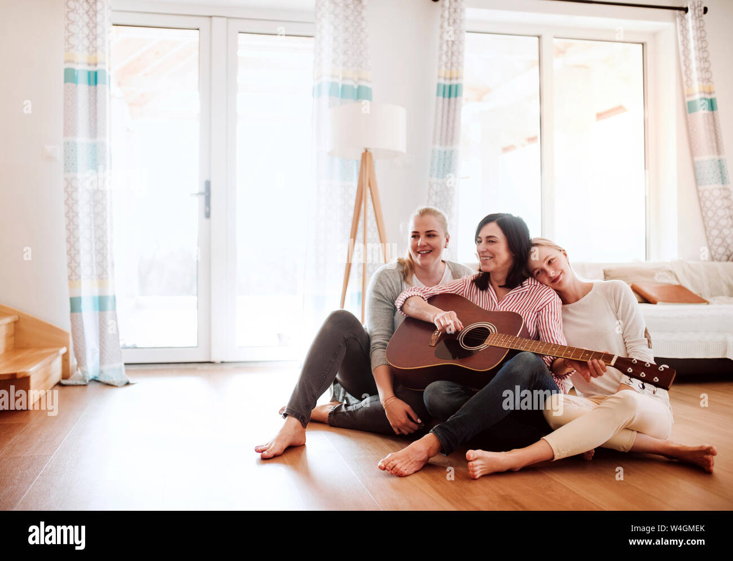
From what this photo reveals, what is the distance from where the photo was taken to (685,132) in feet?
14.2

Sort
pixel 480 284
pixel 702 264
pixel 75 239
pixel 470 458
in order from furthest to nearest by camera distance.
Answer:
pixel 702 264 → pixel 75 239 → pixel 480 284 → pixel 470 458

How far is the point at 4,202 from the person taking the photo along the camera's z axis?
3.50 m

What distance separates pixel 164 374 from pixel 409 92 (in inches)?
93.4

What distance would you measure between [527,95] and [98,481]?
3794 millimetres

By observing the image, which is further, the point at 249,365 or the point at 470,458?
the point at 249,365

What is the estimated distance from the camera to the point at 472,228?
432 centimetres

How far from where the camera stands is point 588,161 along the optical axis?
4.45m

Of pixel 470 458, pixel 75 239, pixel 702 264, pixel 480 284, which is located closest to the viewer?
pixel 470 458

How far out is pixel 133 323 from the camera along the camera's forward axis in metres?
3.84

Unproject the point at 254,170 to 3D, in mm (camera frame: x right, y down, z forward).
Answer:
(-744, -729, 3953)

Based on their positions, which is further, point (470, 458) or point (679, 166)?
point (679, 166)

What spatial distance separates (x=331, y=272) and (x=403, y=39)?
1.63 m

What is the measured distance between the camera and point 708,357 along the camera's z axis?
3.26 m

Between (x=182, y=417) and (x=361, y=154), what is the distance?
177cm

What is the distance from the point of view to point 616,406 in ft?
5.73

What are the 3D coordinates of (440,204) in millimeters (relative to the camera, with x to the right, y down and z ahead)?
(472, -490, 3832)

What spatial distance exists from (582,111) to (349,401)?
10.3ft

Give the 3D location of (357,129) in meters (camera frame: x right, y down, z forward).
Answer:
(-0.05, -0.80, 3.18)

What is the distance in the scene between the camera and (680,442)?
2.14m

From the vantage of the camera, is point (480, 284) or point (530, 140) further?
point (530, 140)

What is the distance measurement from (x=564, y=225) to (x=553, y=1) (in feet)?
5.08

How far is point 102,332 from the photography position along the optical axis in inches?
133
